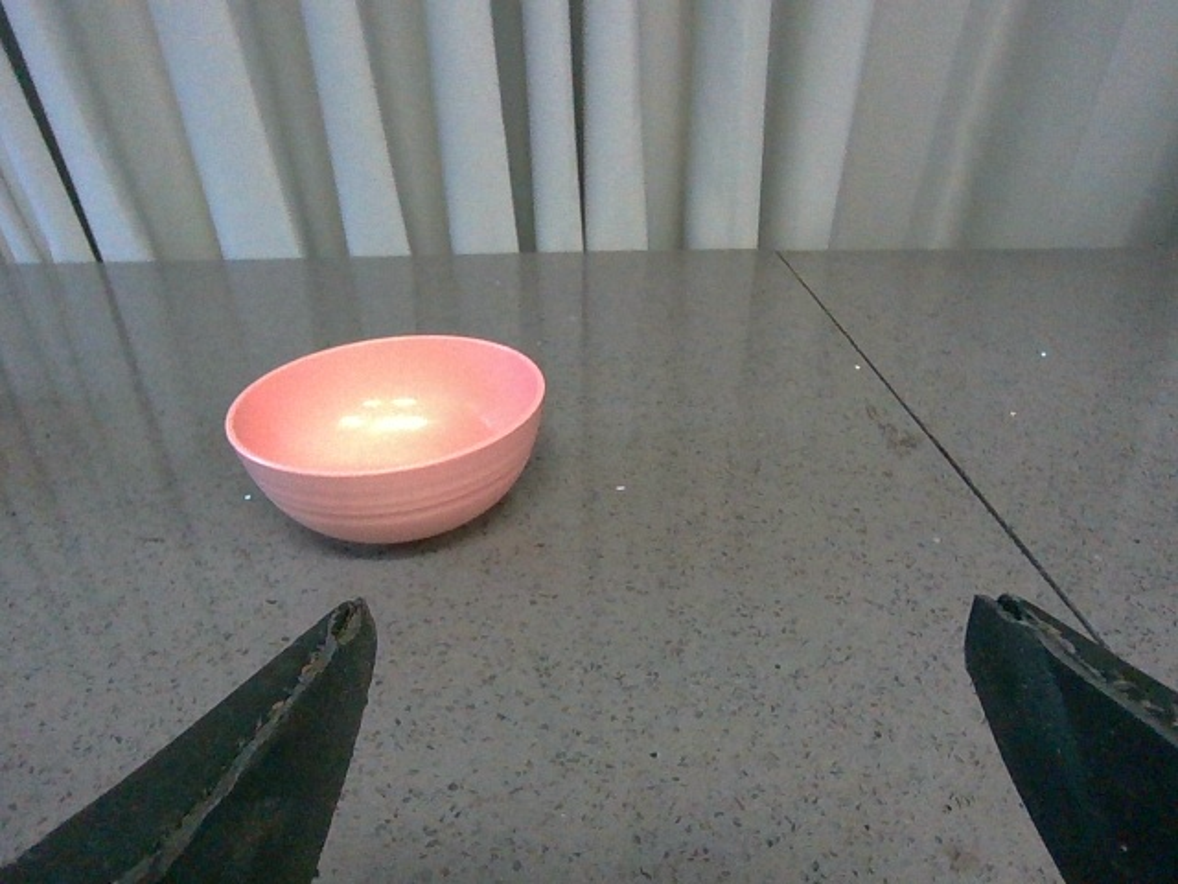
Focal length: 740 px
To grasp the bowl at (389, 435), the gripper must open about 11.6 cm.
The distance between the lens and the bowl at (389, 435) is 38.6 cm.
